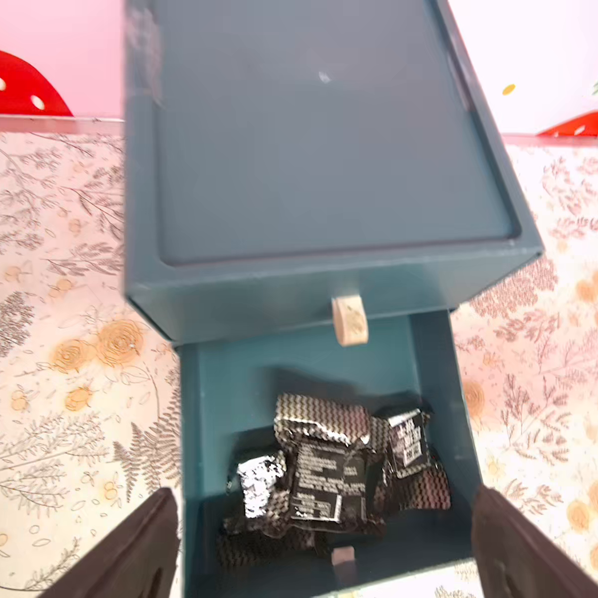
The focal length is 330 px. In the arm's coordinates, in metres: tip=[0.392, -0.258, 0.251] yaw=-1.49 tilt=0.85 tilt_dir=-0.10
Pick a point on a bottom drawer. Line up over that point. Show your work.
Bottom drawer: at (397, 370)
Going straight down, the gripper lands at: (289, 470)
Gap right in the picture: about 0.092 m
Gap up in the picture: about 0.070 m
Picture right, in the arm's axes = (cos(yaw), sin(yaw)) = (cos(-1.49), sin(-1.49)) = (0.081, -0.997)
Picture up, in the arm's axes = (-sin(yaw), cos(yaw)) = (0.997, 0.081)
Move = gap right * picture right + gap up * picture up = 0.092 * (0.081, -0.997) + 0.070 * (0.997, 0.081) = (0.077, -0.086) m
Target = tip + move = (0.392, -0.258) + (0.077, -0.086) = (0.469, -0.344) m
Length of the move = sqrt(0.077^2 + (-0.086)^2) = 0.115 m
Lined up to begin with (within 0.02 m)? 0.115 >= 0.02, so no
